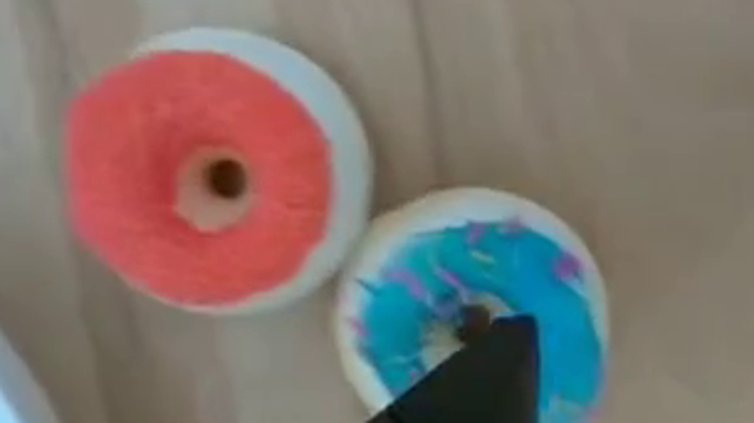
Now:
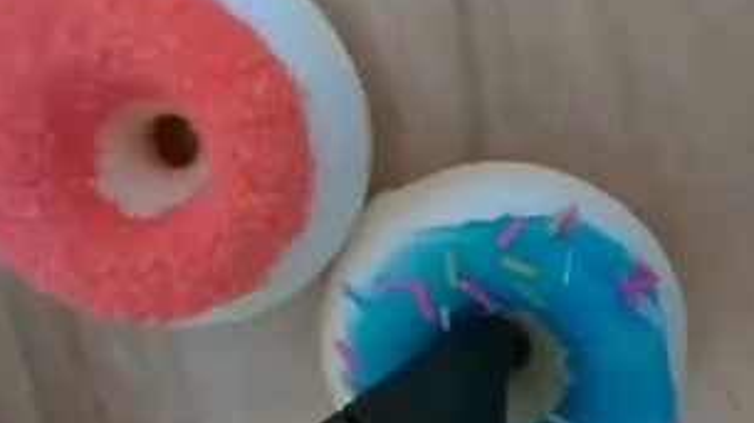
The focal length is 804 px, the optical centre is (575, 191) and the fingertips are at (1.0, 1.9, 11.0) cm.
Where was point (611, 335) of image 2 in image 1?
[550, 304]
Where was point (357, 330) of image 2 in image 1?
[367, 310]
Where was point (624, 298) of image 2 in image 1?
[558, 276]
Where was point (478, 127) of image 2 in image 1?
[441, 151]
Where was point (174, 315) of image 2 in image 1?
[228, 299]
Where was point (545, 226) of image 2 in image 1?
[498, 229]
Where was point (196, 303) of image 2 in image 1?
[245, 289]
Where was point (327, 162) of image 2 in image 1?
[342, 188]
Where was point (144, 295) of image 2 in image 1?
[209, 285]
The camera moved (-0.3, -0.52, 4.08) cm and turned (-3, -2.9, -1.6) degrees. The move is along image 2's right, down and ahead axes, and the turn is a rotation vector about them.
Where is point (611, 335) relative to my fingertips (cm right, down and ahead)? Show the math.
Match in image 1: (550, 304)
Lens distortion: small
Without the rotation = (550, 304) rotated by (3, 2.9, 1.6) degrees = (588, 261)
Shift in y = 261 - 335 = -74 px
Pixels from centre = 261 - 191 = 70 px
Depth = (focal length · move down - pixels from centre · move ahead) / shift = (804 · (-0.52) - 70 · 4.08) / (-74) = (-418.08 - 285.6) / (-74) = -703.68 / (-74) = 9.5 cm
Right of the camera = (x - centre x) · depth / focal length = (611 - 575) · 9.5 / 804 = 0.4 cm
Down from the camera = (y - centre y) · depth / focal length = (335 - 191) · 9.5 / 804 = 1.7 cm
From the fingertips = (right, down, depth) - fingertips = (0.4, 1.7, 9.5) - (1.0, 1.9, 11.0) = (-0.6, -0.2, -1.5) cm
Between the fingers? yes
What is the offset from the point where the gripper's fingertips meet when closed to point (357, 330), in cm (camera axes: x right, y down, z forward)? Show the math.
Match in image 1: (367, 310)
Lens distortion: small
Without the rotation = (367, 310) rotated by (3, 2.9, 1.6) degrees = (408, 261)
Shift in y = 261 - 330 = -69 px
Pixels from centre = 261 - 191 = 70 px
Depth = (focal length · move down - pixels from centre · move ahead) / shift = (804 · (-0.52) - 70 · 4.08) / (-69) = (-418.08 - 285.6) / (-69) = -703.68 / (-69) = 10.2 cm
Right of the camera = (x - centre x) · depth / focal length = (357 - 575) · 10.2 / 804 = -2.8 cm
Down from the camera = (y - centre y) · depth / focal length = (330 - 191) · 10.2 / 804 = 1.8 cm
From the fingertips = (right, down, depth) - fingertips = (-2.8, 1.8, 10.2) - (1.0, 1.9, 11.0) = (-3.8, -0.1, -0.8) cm
Between the fingers? maybe
